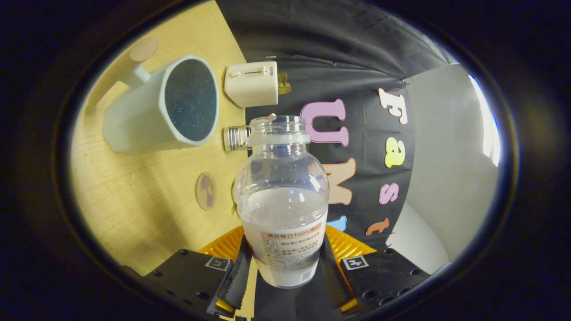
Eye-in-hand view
- Is the camera more than 16 cm away from the point at column 229, row 241? Format: JSON
- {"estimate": false}
- Locate a round coaster with one point. Format: JSON
- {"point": [205, 191]}
- So how far away from us is the point at column 260, row 241 in this picture? In cm, please. Format: JSON
- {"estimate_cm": 9}
